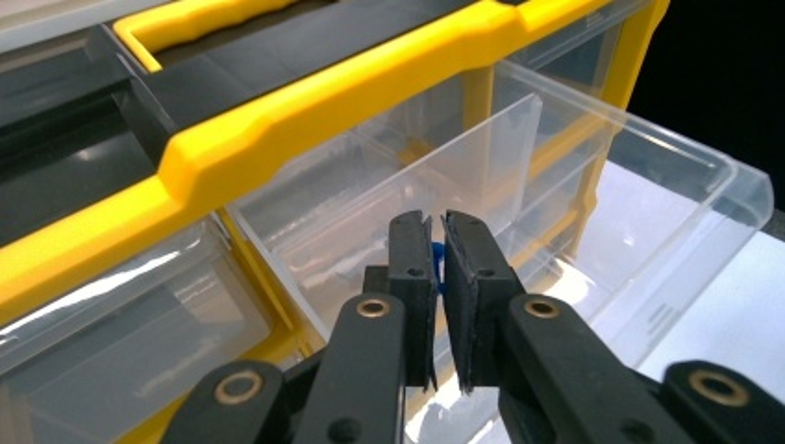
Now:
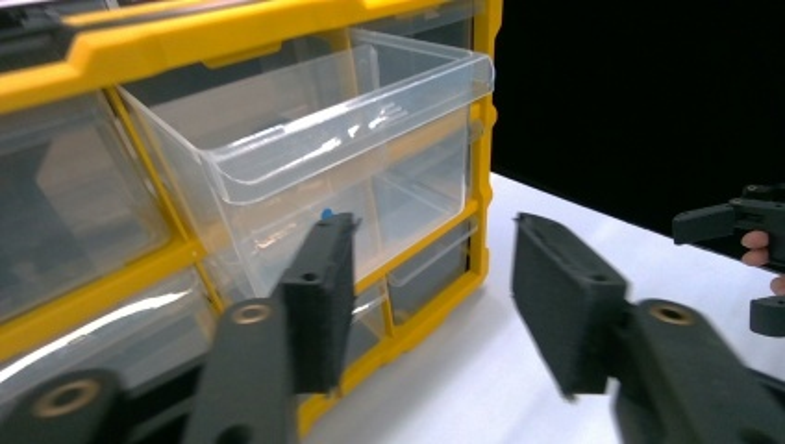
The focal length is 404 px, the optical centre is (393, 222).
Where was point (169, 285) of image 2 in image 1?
hidden
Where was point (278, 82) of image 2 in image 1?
[428, 168]
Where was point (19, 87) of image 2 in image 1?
[110, 237]
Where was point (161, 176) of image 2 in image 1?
[270, 276]
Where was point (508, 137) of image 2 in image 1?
hidden
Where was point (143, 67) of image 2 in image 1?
[259, 172]
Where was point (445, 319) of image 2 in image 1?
hidden
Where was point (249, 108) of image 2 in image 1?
[389, 206]
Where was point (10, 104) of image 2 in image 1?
[102, 262]
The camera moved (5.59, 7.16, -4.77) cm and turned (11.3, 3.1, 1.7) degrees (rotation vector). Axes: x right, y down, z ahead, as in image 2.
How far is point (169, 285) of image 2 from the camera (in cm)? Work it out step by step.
Same point in image 1: hidden, so can't triangulate
Estimated depth ≈ 21.0 cm
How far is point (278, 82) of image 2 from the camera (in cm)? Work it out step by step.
Same point in image 1: (428, 168)
Lens distortion: small
Corrected for the turn = (428, 168) rotated by (-11.3, -3.1, -1.7) degrees = (405, 247)
Shift in y = 247 − 82 = 165 px
Pixels from centre = 247 − 222 = 25 px
Depth = (focal length × move down − pixels from centre × move ahead) ÷ shift = (404 × 7.16 − 25 × (-4.77)) ÷ 165 = (2892.64 − (-119.25)) ÷ 165 = 3011.89 ÷ 165 = 18.3 cm
